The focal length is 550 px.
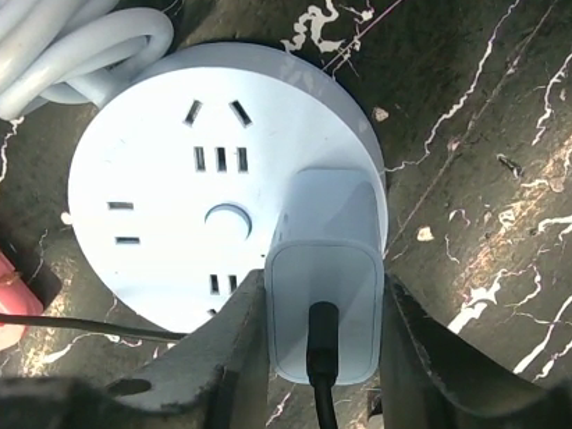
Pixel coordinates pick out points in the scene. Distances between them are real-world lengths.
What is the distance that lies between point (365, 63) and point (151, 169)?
0.244ft

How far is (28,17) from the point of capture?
0.135 meters

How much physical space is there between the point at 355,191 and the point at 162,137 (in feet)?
0.188

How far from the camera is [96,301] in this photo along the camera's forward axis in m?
0.234

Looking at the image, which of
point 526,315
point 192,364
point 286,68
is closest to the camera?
point 192,364

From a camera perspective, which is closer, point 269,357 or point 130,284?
point 269,357

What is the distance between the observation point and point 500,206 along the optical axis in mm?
190

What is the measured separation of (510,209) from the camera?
19.0 cm

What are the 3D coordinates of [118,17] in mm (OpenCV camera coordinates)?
(-43, -51, 144)

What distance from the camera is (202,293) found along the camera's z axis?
18.4 cm

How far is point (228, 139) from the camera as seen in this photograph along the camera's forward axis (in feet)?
0.514

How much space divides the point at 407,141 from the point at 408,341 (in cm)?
10.5

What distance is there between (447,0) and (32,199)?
0.544ft

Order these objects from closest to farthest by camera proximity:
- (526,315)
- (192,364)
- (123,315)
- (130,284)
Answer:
(192,364) → (130,284) → (526,315) → (123,315)

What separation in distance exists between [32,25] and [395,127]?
4.31 inches

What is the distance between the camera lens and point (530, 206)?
0.617ft

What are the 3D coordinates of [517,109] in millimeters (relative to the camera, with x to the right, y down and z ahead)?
(76, -35, 173)

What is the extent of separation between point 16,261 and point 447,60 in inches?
7.27

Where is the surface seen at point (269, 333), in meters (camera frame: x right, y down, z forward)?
(-0.003, 0.021, 0.099)

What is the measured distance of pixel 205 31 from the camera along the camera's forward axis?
176mm

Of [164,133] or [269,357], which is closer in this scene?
[269,357]

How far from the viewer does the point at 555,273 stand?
7.83 inches

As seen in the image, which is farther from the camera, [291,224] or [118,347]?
[118,347]
